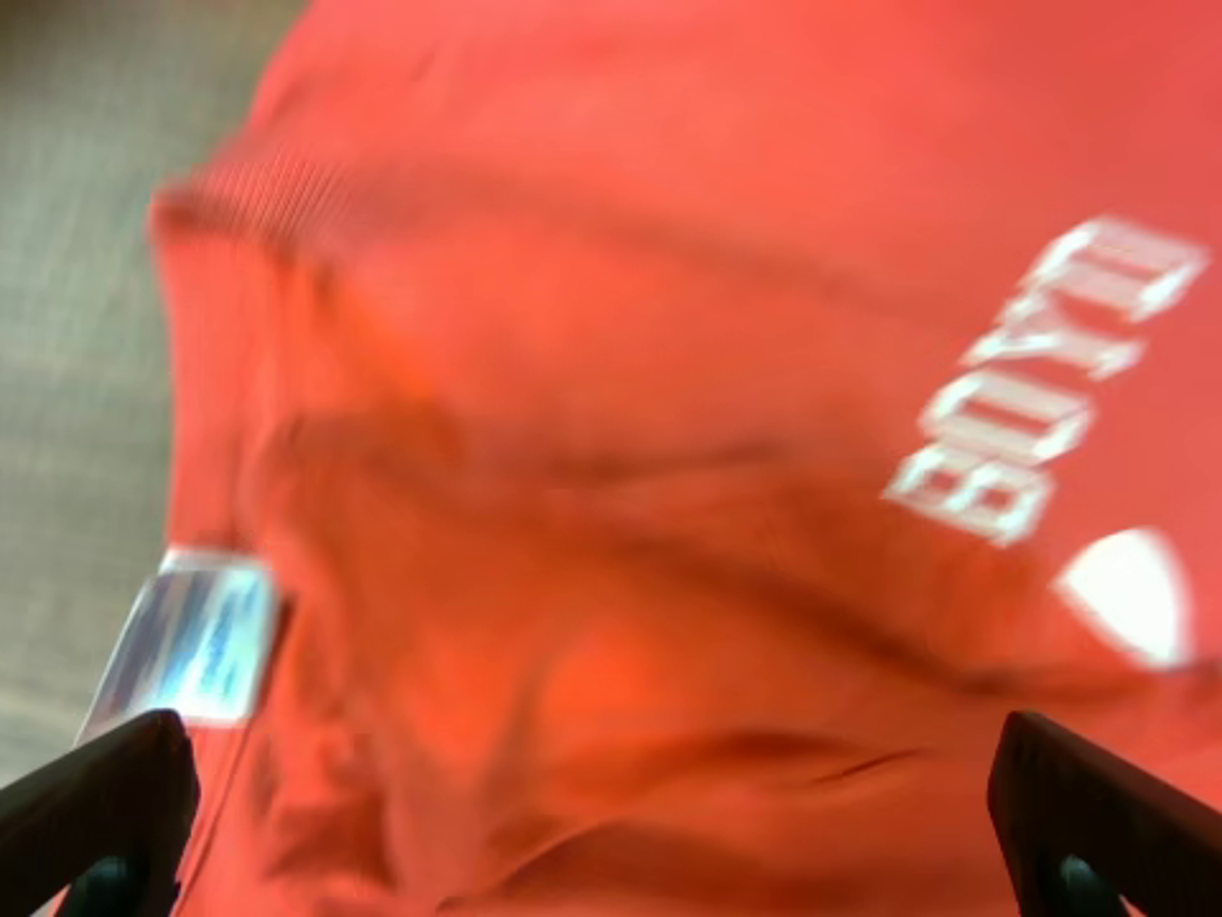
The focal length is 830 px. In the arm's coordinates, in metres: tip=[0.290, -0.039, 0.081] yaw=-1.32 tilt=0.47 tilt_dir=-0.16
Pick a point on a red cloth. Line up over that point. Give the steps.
Red cloth: at (602, 250)
Spot straight below the gripper: (511, 596)
Offset right in the image ≈ 0.019 m
Offset up in the image ≈ 0.079 m
Image right, in the arm's axes = (cos(yaw), sin(yaw)) = (cos(-1.32), sin(-1.32)) = (0.248, -0.969)
Image up, in the arm's axes = (-sin(yaw), cos(yaw)) = (0.969, 0.248)
Move = offset right × image right + offset up × image up = 0.019 × (0.248, -0.969) + 0.079 × (0.969, 0.248) = (0.081, 0.001) m
Goal = tip + move = (0.290, -0.039) + (0.081, 0.001) = (0.371, -0.038) m
Distance to move = √(0.081² + 0.001²) = 0.081 m
Lined up before moving (within 0.02 m)? 0.081 ≥ 0.02, so no
